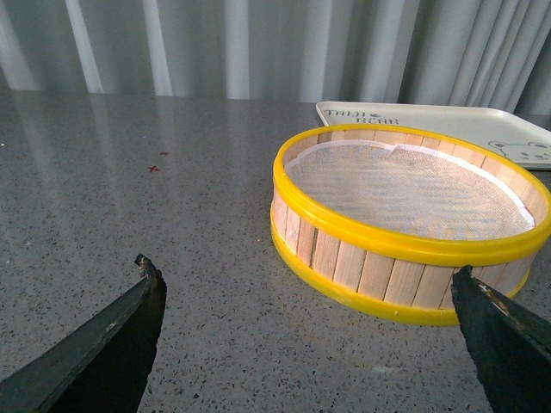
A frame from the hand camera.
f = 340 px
Prompt: How far away from the viewer does the basket at [405, 216] sit? Report lengths in centimeters.
Response: It's 29.7 cm away.

Prompt: How far across, left or right, is the basket at [405, 216] from the jaws? Report lengths in centimeters.
Response: Approximately 10.4 cm right.

